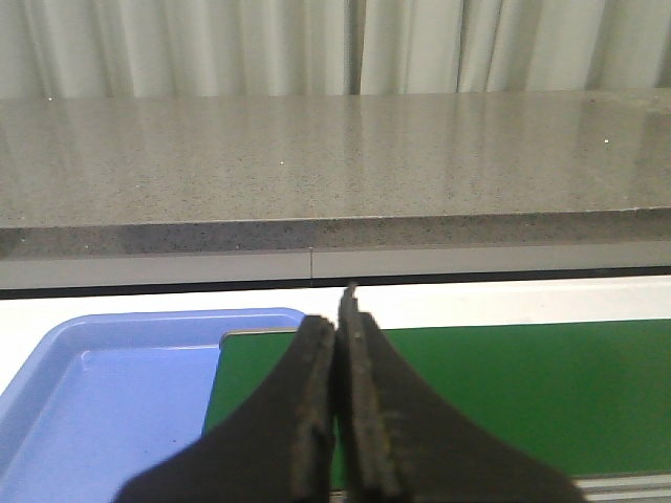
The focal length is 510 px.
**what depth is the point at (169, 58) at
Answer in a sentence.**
The image puts the point at (169, 58) at a depth of 115.8cm.

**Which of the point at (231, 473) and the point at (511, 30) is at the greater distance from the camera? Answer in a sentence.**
Measured from the camera, the farther of the point at (231, 473) and the point at (511, 30) is the point at (511, 30).

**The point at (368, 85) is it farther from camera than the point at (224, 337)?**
Yes

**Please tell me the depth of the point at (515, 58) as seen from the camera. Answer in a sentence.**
In camera coordinates, the point at (515, 58) has a depth of 117.5cm.

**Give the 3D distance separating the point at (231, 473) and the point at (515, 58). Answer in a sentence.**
distance from the point at (231, 473) to the point at (515, 58) is roughly 126.0cm

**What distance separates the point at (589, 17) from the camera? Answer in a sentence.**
Measured from the camera, the point at (589, 17) is 112.7cm away.

